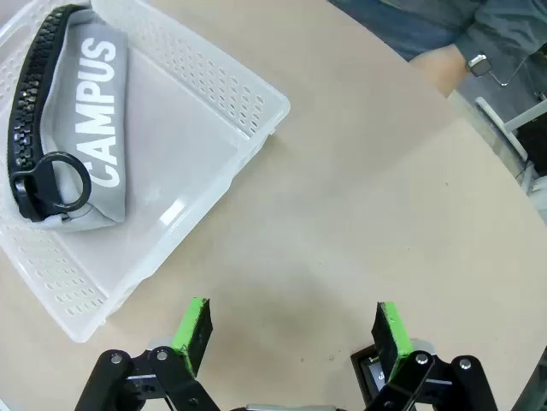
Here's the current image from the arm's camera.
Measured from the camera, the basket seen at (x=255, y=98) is 22.0 centimeters away.
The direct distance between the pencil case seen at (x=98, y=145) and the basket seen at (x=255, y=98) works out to 13.5 centimeters.
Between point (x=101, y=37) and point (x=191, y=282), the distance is 24.8 centimeters.
